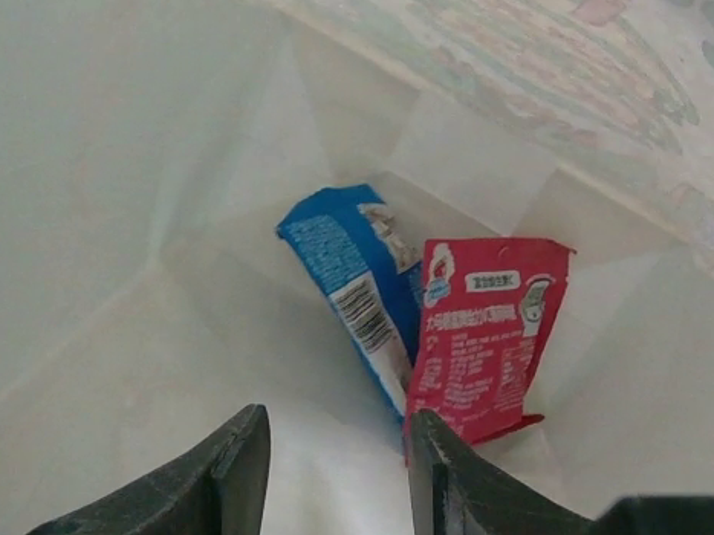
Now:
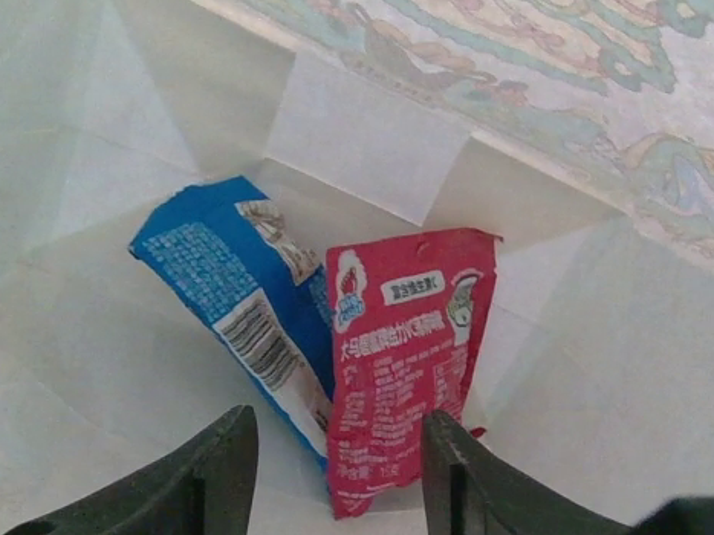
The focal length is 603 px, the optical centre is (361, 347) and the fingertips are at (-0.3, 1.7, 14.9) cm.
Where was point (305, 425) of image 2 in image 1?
[390, 386]
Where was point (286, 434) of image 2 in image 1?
[374, 392]
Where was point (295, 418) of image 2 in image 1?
[384, 378]
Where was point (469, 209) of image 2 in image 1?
[551, 225]
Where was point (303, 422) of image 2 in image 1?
[390, 383]
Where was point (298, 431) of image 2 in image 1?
[385, 391]
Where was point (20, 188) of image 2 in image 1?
[200, 180]
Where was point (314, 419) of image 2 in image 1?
[398, 382]
